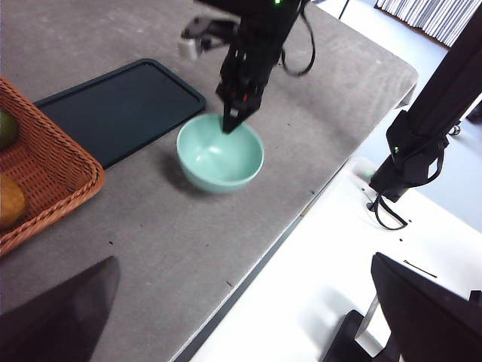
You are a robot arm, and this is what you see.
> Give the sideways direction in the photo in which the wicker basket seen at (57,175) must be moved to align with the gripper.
Right.
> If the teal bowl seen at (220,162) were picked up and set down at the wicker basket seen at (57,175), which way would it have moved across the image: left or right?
Left.
